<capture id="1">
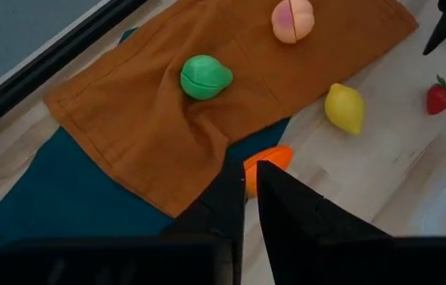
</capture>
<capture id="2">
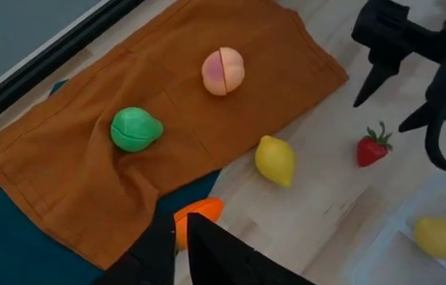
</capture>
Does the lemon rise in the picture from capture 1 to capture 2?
no
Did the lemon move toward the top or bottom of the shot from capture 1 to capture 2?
bottom
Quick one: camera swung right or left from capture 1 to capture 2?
right
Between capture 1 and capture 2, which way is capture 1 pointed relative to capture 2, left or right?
left
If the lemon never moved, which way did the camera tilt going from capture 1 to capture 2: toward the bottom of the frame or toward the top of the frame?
toward the top of the frame
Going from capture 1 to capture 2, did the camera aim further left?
no
